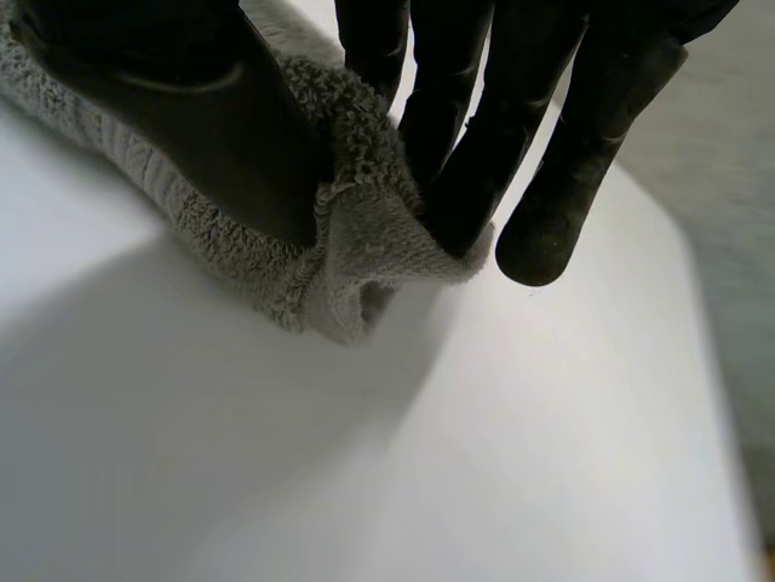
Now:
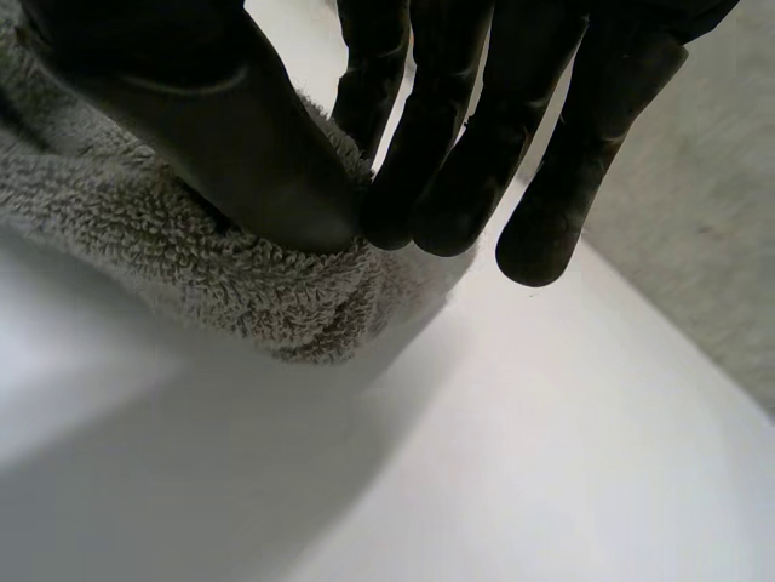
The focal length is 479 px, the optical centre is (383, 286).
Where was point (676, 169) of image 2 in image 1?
out of view
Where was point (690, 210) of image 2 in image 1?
out of view
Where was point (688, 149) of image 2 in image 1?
out of view
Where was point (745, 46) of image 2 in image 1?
out of view
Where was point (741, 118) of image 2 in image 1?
out of view
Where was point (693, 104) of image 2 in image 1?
out of view
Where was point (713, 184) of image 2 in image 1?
out of view
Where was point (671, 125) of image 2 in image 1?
out of view
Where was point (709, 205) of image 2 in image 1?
out of view
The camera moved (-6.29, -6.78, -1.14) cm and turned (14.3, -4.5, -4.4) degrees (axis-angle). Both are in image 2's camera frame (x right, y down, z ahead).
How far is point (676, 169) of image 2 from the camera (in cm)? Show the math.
Match in image 1: out of view, so can't triangulate
Estimated depth: about 56.9 cm
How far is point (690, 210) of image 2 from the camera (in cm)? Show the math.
Match in image 1: out of view, so can't triangulate
Estimated depth: about 57.3 cm
